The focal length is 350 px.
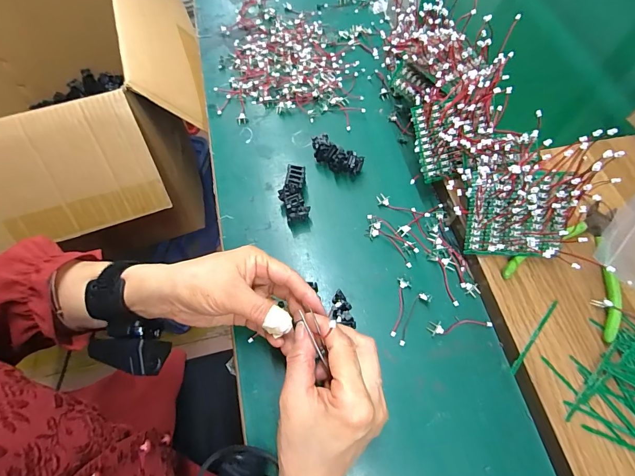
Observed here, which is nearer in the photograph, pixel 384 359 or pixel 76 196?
pixel 384 359

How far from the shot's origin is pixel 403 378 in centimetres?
32.7

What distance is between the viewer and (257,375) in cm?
33.3

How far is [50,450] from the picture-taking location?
208mm

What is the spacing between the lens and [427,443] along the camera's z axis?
306 millimetres

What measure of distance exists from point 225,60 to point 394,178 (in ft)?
1.032

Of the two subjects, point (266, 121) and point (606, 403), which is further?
point (266, 121)

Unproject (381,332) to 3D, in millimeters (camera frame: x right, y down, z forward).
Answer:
(64, 94, 348)

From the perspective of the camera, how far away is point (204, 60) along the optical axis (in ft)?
1.742

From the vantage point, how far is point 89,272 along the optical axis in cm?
29.9

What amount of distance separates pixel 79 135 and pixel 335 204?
36.4cm

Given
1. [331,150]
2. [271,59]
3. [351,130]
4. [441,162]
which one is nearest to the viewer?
[441,162]

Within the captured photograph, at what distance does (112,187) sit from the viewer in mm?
514

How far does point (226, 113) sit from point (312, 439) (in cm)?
41.6

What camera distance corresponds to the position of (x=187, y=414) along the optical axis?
460 mm

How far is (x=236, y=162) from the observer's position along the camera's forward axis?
0.441 meters

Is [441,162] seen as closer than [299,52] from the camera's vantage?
Yes

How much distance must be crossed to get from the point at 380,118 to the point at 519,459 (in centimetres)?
40.4

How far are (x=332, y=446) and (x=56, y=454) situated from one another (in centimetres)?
16.5

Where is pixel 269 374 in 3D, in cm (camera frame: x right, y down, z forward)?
(-4.6, 12.9, 33.2)

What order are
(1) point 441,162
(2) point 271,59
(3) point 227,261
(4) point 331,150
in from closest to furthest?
(3) point 227,261
(1) point 441,162
(4) point 331,150
(2) point 271,59

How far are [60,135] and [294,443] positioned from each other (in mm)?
497

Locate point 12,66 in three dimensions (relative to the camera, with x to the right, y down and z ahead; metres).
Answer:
(-0.728, -0.409, 0.845)
